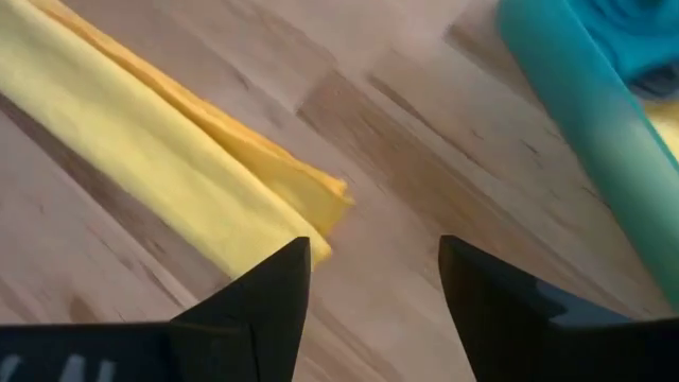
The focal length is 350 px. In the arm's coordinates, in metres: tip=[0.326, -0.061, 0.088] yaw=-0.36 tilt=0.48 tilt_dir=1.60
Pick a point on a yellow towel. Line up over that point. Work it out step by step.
Yellow towel: pixel (241, 197)
Spot straight below the gripper: (395, 237)
Gap right in the image ~ -0.097 m
Gap up in the image ~ 0.024 m
Image right, in the arm's axes = (cos(yaw), sin(yaw)) = (cos(-0.36), sin(-0.36)) = (0.936, -0.352)
Image up, in the arm's axes = (-sin(yaw), cos(yaw)) = (0.352, 0.936)
Move = gap right * image right + gap up * image up = -0.097 * (0.936, -0.352) + 0.024 * (0.352, 0.936) = (-0.082, 0.057) m
Goal = tip + move = (0.326, -0.061) + (-0.082, 0.057) = (0.244, -0.004) m
Distance to move = sqrt((-0.082)**2 + 0.057**2) = 0.100 m
Lined up already (within 0.02 m)? 0.100 >= 0.02, so no
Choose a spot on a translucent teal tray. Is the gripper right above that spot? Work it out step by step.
Translucent teal tray: pixel (595, 109)
Spot straight below the gripper: (395, 237)
Gap right in the image ~ 0.095 m
Gap up in the image ~ 0.062 m
Image right, in the arm's axes = (cos(yaw), sin(yaw)) = (cos(-0.36), sin(-0.36)) = (0.936, -0.352)
Image up, in the arm's axes = (-sin(yaw), cos(yaw)) = (0.352, 0.936)
Move = gap right * image right + gap up * image up = 0.095 * (0.936, -0.352) + 0.062 * (0.352, 0.936) = (0.111, 0.025) m
Goal = tip + move = (0.326, -0.061) + (0.111, 0.025) = (0.437, -0.036) m
Distance to move = sqrt(0.111**2 + 0.025**2) = 0.114 m
Lined up (within 0.02 m)? 0.114 >= 0.02, so no
